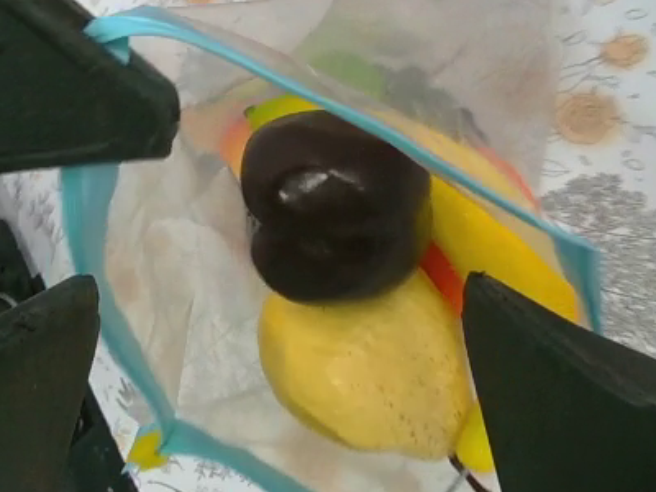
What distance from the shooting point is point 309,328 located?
0.234m

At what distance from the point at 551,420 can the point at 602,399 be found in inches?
0.69

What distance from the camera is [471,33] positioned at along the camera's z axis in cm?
36.4

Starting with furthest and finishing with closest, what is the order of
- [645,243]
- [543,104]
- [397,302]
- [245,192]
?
[543,104] > [645,243] > [397,302] > [245,192]

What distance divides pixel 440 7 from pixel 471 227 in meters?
0.201

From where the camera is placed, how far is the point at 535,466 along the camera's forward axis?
0.361 feet

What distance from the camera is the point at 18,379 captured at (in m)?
0.103

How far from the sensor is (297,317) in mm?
237

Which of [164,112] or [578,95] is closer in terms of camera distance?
[164,112]

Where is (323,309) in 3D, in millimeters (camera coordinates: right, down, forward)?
(-2, 22, 234)

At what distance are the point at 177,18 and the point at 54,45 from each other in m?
0.024

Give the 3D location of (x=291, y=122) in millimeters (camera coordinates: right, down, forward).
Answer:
(-12, -40, 206)

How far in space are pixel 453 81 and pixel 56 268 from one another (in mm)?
317

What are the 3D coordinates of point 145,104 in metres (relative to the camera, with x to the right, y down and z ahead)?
(-0.035, -0.027, 0.121)

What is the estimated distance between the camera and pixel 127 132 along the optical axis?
0.402 ft

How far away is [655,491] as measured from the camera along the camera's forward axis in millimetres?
76

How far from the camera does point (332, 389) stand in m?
0.230

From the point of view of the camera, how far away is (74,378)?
13.0cm

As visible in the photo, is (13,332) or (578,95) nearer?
(13,332)

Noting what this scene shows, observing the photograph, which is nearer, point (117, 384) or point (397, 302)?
point (397, 302)

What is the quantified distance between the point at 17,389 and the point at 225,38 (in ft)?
0.241

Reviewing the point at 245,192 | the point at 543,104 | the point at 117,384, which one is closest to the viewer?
the point at 245,192
